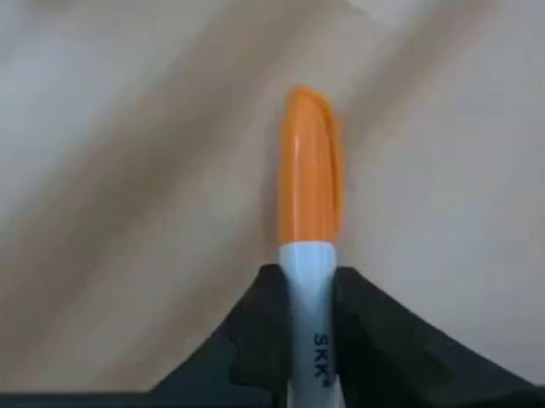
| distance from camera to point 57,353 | 4.2 inches. |
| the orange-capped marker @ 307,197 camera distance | 4.1 inches. |
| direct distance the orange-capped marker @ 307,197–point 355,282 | 0.8 inches. |
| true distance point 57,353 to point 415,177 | 3.5 inches. |
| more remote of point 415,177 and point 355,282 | Point 415,177. |
